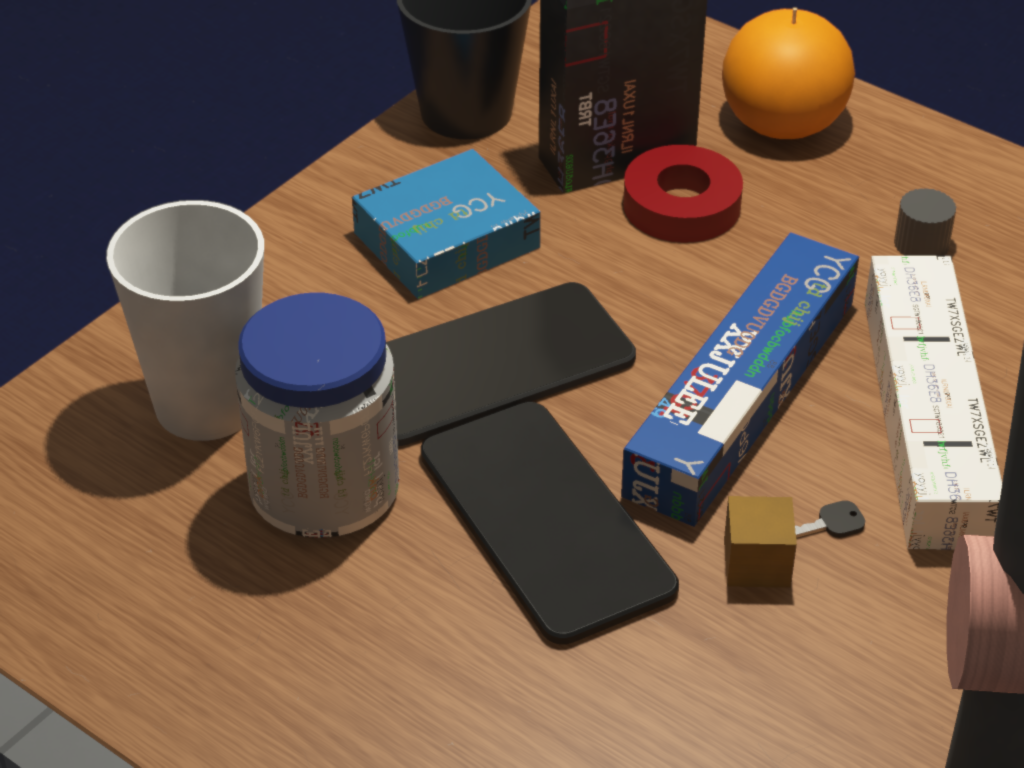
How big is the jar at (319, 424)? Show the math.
Actual size ≈ 12.4 cm
Edges: (306, 293), (331, 536)
Apparent size = √((331 - 306)² + (536 - 293)²) = 244 px
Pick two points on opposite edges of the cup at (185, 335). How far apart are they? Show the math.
Actual size ≈ 12.7 cm
Edges: (185, 201), (185, 438)
Apparent size = 438 - 201 = 237 px
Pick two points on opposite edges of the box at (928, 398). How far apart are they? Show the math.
Actual size ≈ 5.2 cm
Edges: (883, 407), (980, 390)
Apparent size = √((980 - 883)² + (407 - 390)²) = 98 px
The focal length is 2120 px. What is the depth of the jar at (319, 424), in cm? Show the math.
Distance from the camera = focal length · actual size / apparent size = 2120 · 12.4 / 244 = 107.7 cm
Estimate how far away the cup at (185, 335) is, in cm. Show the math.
Distance from the camera = focal length · actual size / apparent size = 2120 · 12.7 / 237 = 113.6 cm
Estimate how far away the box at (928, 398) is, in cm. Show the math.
Distance from the camera = focal length · actual size / apparent size = 2120 · 5.2 / 98 = 112.5 cm
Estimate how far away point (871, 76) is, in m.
2.814
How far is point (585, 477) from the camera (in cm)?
110.6
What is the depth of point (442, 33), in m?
1.267
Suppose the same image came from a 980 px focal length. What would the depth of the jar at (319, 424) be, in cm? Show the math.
Distance from the camera = focal length · actual size / apparent size = 980 · 12.4 / 244 = 49.8 cm
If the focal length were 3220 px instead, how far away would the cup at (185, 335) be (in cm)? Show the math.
Distance from the camera = focal length · actual size / apparent size = 3220 · 12.7 / 237 = 172.5 cm
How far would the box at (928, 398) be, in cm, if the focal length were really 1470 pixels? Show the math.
Distance from the camera = focal length · actual size / apparent size = 1470 · 5.2 / 98 = 78.0 cm
